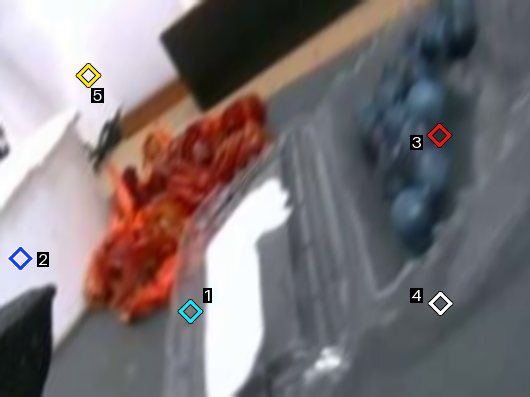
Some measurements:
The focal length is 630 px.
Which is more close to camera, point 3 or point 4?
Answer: Point 4
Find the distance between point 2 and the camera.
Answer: 17.2 inches
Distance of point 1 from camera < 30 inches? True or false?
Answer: True
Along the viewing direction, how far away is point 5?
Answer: 37.4 inches
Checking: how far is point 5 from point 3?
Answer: 28.4 inches
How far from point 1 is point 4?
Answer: 6.3 inches
